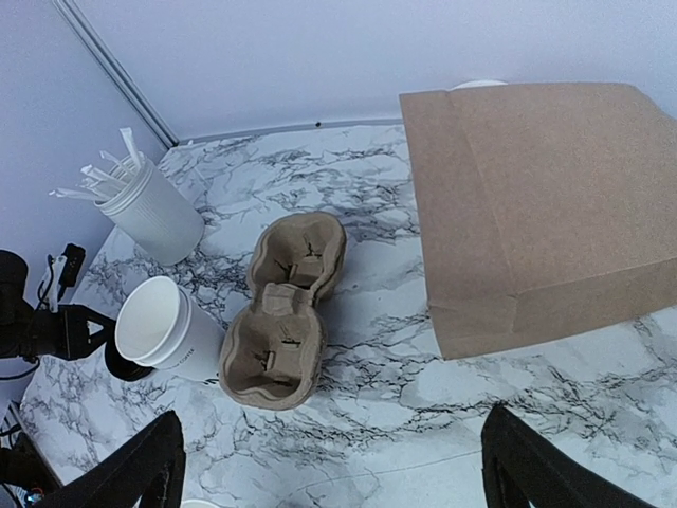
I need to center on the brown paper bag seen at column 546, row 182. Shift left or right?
right

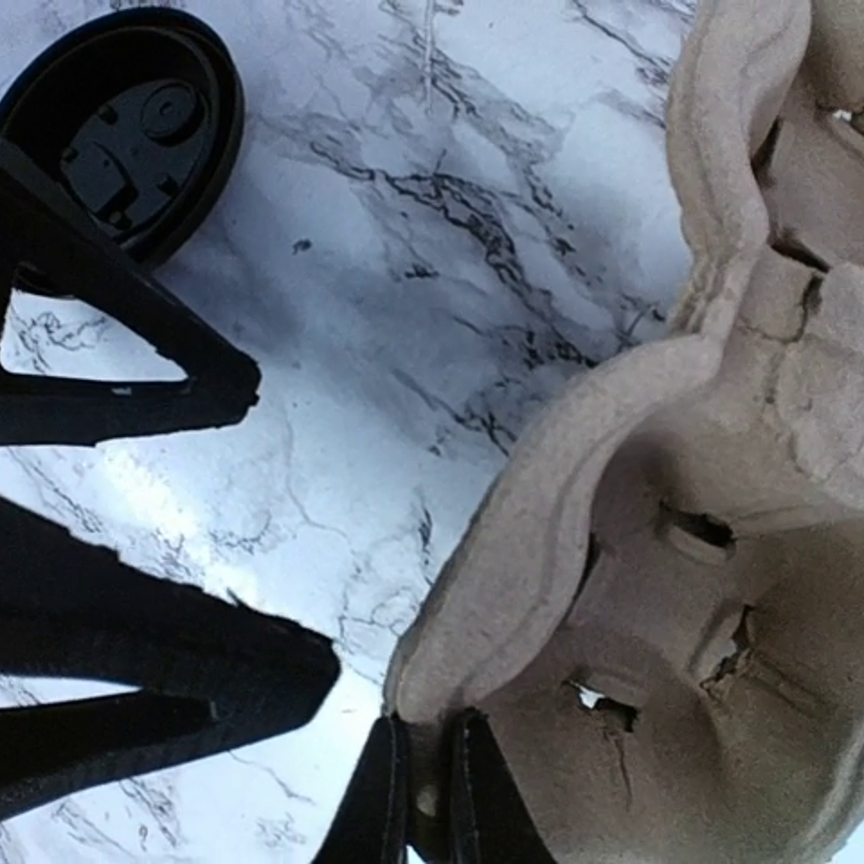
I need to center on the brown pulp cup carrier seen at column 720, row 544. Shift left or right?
right

